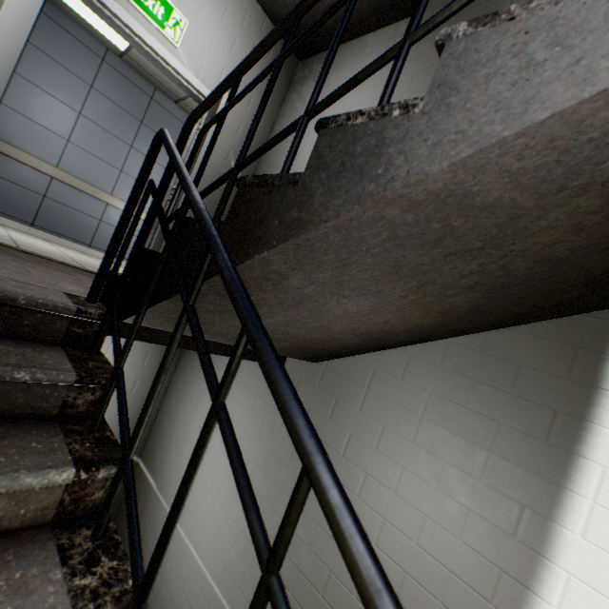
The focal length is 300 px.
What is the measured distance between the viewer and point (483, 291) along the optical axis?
4.05ft

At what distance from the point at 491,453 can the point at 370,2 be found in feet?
12.9

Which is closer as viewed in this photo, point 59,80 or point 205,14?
point 205,14

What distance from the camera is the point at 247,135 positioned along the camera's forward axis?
3.98 feet

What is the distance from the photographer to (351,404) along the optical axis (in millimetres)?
2207

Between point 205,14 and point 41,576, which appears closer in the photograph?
point 41,576

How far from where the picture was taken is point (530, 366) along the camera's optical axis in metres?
1.64

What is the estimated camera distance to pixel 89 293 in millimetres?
1512

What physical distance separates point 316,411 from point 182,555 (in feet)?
6.51

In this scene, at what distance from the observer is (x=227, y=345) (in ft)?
7.23

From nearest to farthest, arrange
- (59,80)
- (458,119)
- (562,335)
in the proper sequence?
(458,119)
(562,335)
(59,80)

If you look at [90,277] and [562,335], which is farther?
[90,277]

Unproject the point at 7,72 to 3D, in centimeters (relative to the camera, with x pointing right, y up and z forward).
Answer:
(-207, 161, 212)

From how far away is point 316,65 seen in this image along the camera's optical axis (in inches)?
144

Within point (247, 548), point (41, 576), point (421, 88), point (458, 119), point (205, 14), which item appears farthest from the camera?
point (205, 14)

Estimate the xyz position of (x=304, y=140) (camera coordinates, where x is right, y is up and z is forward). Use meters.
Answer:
(-0.01, 1.83, 3.40)

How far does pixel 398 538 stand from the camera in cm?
180

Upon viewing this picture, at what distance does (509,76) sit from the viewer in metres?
0.58

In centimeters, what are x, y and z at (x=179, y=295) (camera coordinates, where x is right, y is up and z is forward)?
(-47, 3, 114)

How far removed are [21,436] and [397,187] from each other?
130cm

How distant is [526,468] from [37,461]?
6.70ft

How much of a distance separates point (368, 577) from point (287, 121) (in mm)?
4192

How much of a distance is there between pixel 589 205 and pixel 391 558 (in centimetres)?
204
